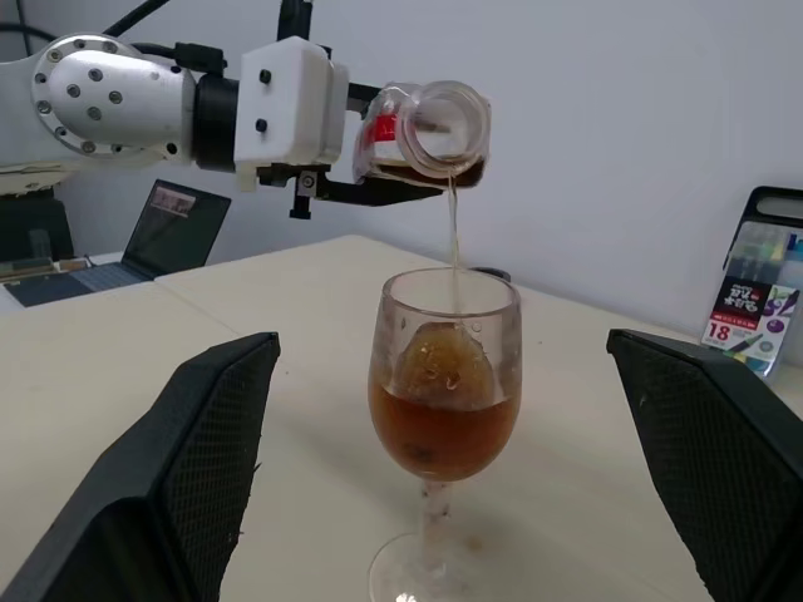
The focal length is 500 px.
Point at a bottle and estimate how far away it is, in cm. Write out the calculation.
Position in the image: (424, 134)
Opposite edges: (419, 184), (427, 85)
Span in pixels = sqrt((427 - 419)^2 + (184 - 85)^2) = 99 px
Actual span: about 4.4 cm
Depth = focal length * actual span / span in pixels = 500 * 4.4 / 99 = 22.2 cm
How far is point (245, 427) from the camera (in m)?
0.083
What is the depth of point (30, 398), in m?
0.421
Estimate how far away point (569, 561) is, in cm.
28.5
